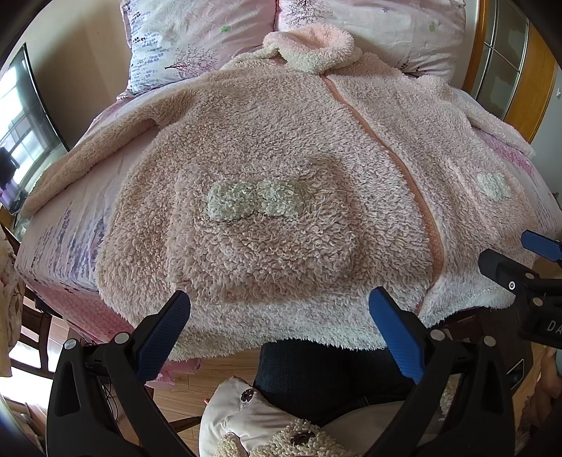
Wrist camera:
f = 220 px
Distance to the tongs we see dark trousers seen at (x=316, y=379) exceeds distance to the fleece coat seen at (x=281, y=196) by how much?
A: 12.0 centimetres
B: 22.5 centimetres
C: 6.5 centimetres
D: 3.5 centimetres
A

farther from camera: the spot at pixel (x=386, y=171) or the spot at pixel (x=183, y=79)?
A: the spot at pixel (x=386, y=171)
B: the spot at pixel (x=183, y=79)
B

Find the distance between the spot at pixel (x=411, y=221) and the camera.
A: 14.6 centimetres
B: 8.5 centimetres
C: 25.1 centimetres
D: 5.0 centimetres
B

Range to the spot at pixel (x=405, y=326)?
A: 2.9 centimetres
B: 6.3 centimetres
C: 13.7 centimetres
B

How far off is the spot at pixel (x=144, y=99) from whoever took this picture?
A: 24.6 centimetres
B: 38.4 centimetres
B

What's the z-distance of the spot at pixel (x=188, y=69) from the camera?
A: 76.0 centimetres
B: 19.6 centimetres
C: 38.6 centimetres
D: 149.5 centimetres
C

